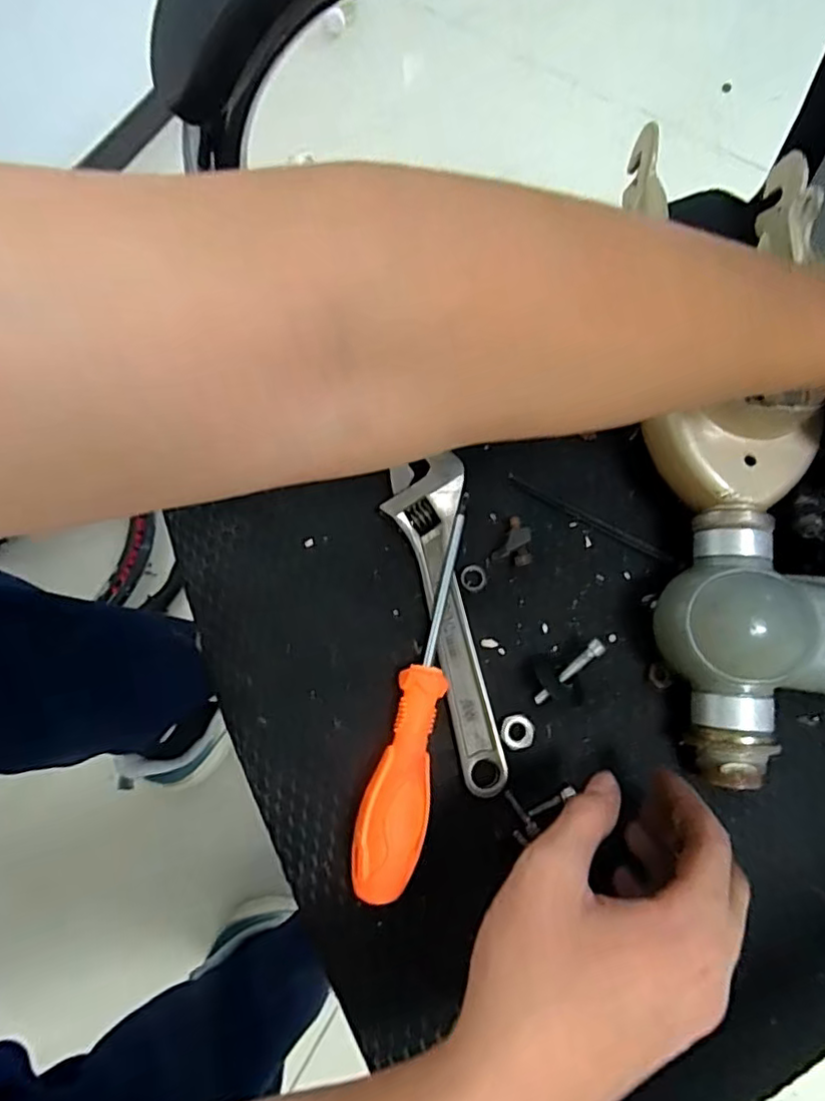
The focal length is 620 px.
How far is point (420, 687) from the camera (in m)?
0.298
